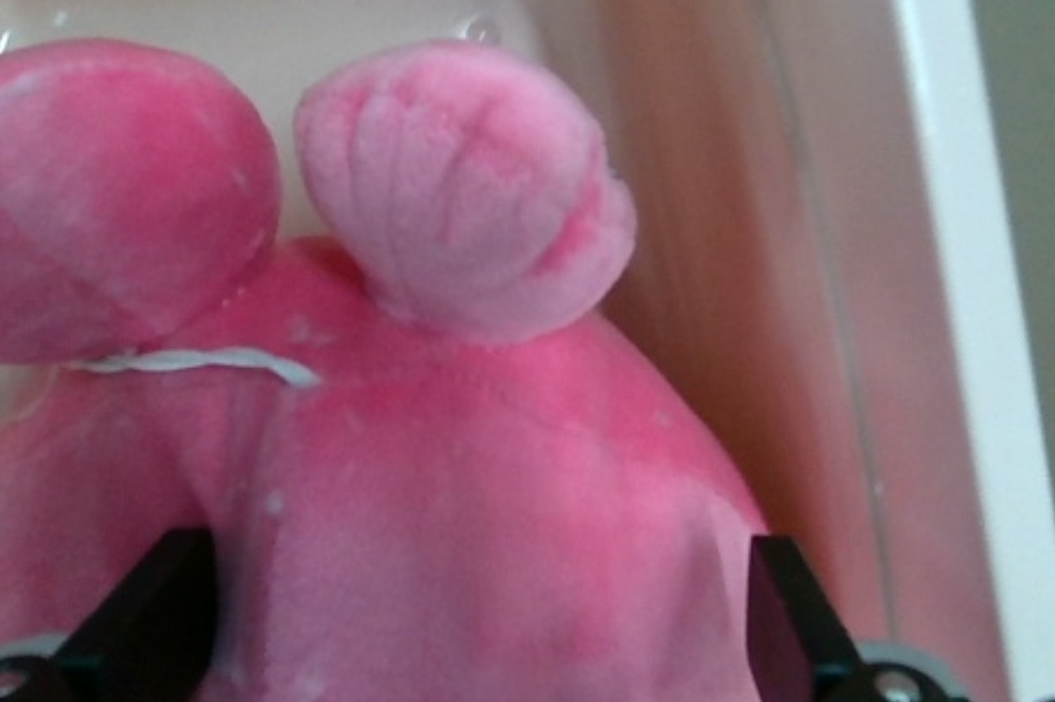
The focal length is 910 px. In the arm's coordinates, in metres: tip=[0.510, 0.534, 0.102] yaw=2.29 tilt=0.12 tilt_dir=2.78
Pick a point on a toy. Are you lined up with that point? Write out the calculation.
Toy: pixel (480, 527)
Going straight down, the gripper lands at: (491, 557)
Offset right in the picture ≈ -0.002 m
Offset up in the picture ≈ 0.011 m
Picture right, in the arm's axes = (cos(yaw), sin(yaw)) = (cos(2.29), sin(2.29)) = (-0.659, 0.752)
Picture up, in the arm's axes = (-sin(yaw), cos(yaw)) = (-0.752, -0.659)
Move = offset right × picture right + offset up × picture up = -0.002 × (-0.659, 0.752) + 0.011 × (-0.752, -0.659) = (-0.007, -0.009) m
Goal = tip + move = (0.510, 0.534) + (-0.007, -0.009) = (0.503, 0.525) m
Length of the move = √((-0.007)² + (-0.009)²) = 0.011 m
Lined up (within 0.02 m)? 0.011 < 0.02, so yes
